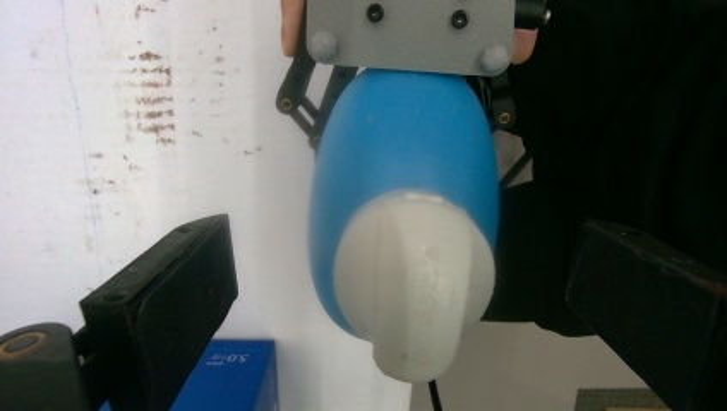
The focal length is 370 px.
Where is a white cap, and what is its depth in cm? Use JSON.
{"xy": [415, 264], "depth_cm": 8.4}
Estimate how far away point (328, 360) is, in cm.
38.9
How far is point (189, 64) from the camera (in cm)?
30.6
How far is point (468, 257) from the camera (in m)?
0.087
